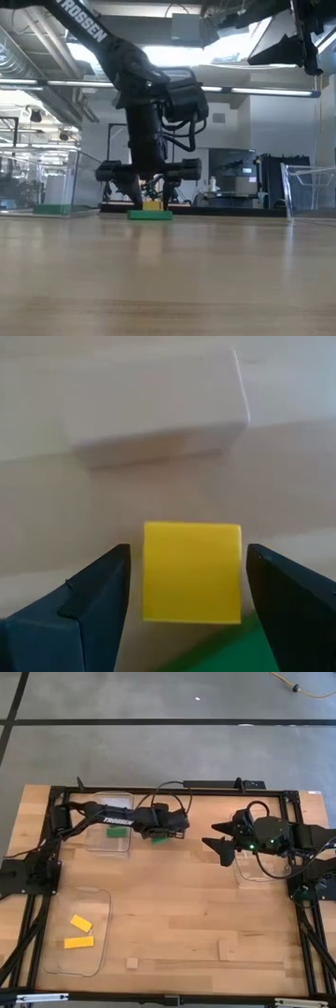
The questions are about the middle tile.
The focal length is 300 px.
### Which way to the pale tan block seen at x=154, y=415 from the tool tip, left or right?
left

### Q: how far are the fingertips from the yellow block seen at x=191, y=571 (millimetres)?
16

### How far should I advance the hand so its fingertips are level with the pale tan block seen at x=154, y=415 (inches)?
0.3

